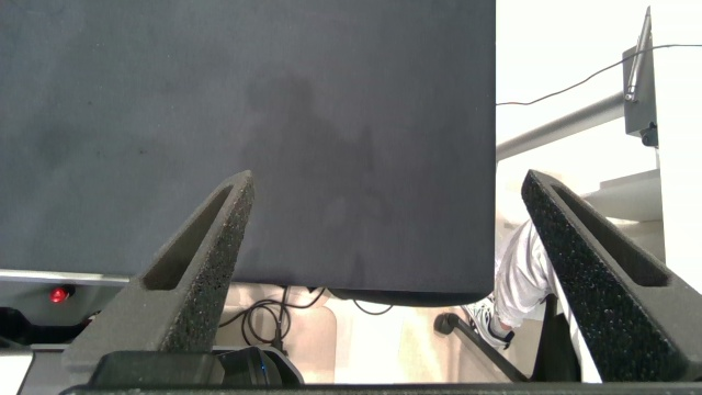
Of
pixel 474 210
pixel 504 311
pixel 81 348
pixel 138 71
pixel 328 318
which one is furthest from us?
pixel 328 318

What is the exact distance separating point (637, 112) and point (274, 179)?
648 mm

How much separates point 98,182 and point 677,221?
0.72m

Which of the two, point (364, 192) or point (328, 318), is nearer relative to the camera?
point (364, 192)

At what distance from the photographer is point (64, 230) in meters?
0.29

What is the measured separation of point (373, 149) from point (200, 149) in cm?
17.0

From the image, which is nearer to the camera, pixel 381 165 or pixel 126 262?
pixel 126 262

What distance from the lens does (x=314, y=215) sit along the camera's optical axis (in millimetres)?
351

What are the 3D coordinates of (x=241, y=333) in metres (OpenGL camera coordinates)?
(-0.332, -0.393, -1.032)

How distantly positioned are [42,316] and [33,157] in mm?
595

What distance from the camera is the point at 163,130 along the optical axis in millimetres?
322

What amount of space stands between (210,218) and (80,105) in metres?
0.30

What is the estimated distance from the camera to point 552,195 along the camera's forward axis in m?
0.11

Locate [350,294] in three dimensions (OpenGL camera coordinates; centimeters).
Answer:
(-0.6, -10.4, -38.4)

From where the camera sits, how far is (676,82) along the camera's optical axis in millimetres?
559

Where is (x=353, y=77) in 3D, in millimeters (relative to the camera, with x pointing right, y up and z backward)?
(-2, 130, -382)

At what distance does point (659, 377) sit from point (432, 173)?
1.085ft

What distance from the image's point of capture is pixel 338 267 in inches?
13.83

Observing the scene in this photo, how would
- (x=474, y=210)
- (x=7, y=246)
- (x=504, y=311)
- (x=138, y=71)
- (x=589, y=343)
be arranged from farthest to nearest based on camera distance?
(x=504, y=311) > (x=474, y=210) > (x=138, y=71) > (x=7, y=246) > (x=589, y=343)

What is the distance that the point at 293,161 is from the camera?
352 mm

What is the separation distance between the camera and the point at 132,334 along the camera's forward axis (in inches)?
2.62

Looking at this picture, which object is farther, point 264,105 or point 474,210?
point 474,210

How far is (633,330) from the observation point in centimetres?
7.5
